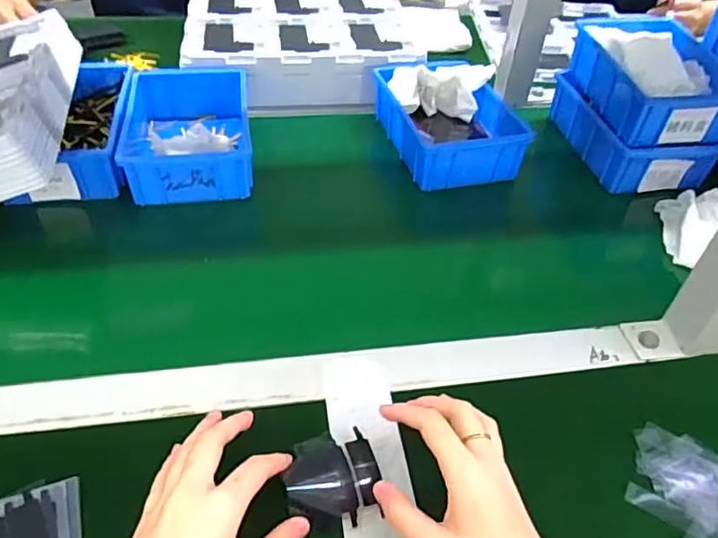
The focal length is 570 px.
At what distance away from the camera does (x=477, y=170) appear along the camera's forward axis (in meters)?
0.643

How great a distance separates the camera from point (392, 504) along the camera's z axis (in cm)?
33.7

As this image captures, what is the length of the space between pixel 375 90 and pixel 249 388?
0.446 meters

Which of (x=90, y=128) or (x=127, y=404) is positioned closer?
(x=127, y=404)

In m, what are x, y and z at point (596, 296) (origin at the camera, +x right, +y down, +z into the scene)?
(0.310, 0.036, 0.748)

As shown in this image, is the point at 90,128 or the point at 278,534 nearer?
the point at 278,534

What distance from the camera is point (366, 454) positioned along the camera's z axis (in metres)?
0.390

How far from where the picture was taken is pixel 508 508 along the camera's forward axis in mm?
323

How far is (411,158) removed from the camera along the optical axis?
2.159 ft

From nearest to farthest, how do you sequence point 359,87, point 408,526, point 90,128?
point 408,526, point 90,128, point 359,87

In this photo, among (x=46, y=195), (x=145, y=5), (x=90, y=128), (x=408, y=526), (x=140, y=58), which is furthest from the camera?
(x=145, y=5)

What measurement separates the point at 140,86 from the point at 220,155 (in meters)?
0.194

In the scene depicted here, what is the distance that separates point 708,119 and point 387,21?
0.456m

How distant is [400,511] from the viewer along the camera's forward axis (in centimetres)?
33.2

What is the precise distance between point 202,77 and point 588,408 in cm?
57.0

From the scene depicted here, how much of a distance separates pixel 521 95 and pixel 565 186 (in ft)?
0.477

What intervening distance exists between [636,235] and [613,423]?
312 millimetres

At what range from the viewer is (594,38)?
681mm

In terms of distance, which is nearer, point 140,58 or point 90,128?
point 90,128

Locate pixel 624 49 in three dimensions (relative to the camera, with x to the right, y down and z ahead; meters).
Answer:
(0.304, -0.252, 0.652)

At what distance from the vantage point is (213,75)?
0.706m

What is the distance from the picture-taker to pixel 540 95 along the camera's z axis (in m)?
0.818

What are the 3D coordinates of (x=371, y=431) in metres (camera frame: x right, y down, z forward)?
(0.009, 0.119, 0.421)
